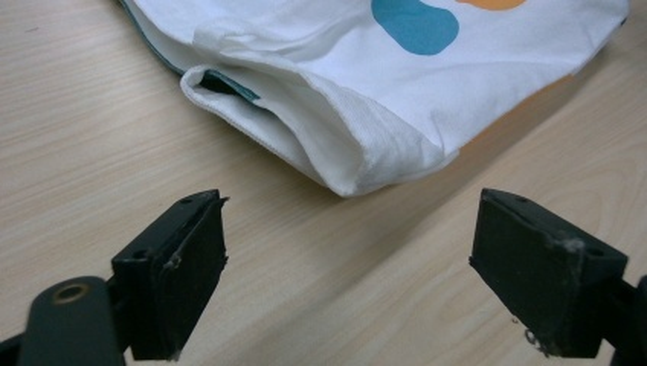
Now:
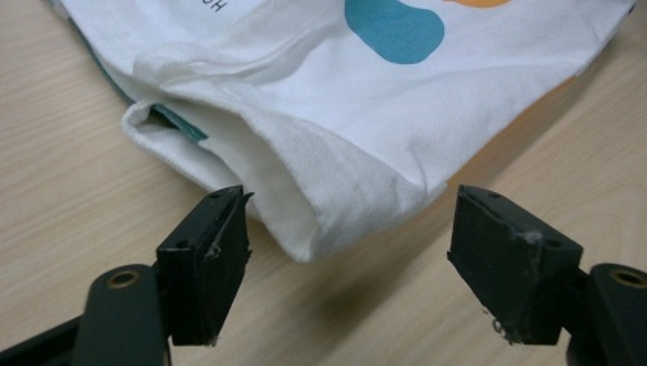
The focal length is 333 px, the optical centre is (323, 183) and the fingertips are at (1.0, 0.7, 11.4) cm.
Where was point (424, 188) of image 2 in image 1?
[442, 150]
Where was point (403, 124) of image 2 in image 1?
[425, 99]
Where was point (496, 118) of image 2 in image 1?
[503, 101]
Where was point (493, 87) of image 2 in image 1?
[500, 77]
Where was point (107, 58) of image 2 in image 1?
[162, 29]
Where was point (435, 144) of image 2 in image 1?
[452, 117]
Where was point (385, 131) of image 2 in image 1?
[410, 104]
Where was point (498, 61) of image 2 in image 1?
[504, 57]
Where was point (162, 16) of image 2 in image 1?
out of view
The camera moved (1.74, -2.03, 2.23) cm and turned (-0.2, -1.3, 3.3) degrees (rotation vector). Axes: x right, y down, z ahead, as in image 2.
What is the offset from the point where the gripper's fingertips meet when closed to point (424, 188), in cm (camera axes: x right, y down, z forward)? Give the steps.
In image 1: (442, 150)
Lens distortion: small
With the camera's turn undone = (442, 150) rotated by (0.2, 1.3, -3.3) degrees = (448, 141)
Disparity in y = 141 - 188 = -47 px
Pixels from centre = 141 - 183 = -42 px
Depth = (focal length * move down - pixels from centre * move ahead) / disparity = (333 * (-2.03) - (-42) * 2.23) / (-47) = (-675.99 - (-93.66)) / (-47) = -582.33 / (-47) = 12.4 cm
Right of the camera = (x - centre x) * depth / focal length = (424 - 323) * 12.4 / 333 = 3.8 cm
Down from the camera = (y - centre y) * depth / focal length = (188 - 183) * 12.4 / 333 = 0.2 cm
From the fingertips = (right, down, depth) - fingertips = (3.8, 0.2, 12.4) - (1.0, 0.7, 11.4) = (2.8, -0.5, 1.0) cm
Would closing now pinch that exact spot? maybe
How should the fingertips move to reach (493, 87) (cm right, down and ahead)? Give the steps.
In image 1: (500, 77)
Lens distortion: small
With the camera's turn undone = (500, 77) rotated by (0.2, 1.3, -3.3) degrees = (503, 64)
Disparity in y = 64 - 87 = -23 px
Pixels from centre = 64 - 183 = -119 px
Depth = (focal length * move down - pixels from centre * move ahead) / disparity = (333 * (-2.03) - (-119) * 2.23) / (-23) = (-675.99 - (-265.37)) / (-23) = -410.62 / (-23) = 17.9 cm
Right of the camera = (x - centre x) * depth / focal length = (493 - 323) * 17.9 / 333 = 9.1 cm
Down from the camera = (y - centre y) * depth / focal length = (87 - 183) * 17.9 / 333 = -5.2 cm
From the fingertips = (right, down, depth) - fingertips = (9.1, -5.2, 17.9) - (1.0, 0.7, 11.4) = (8.1, -5.9, 6.5) cm
Would closing now pinch that exact spot? no
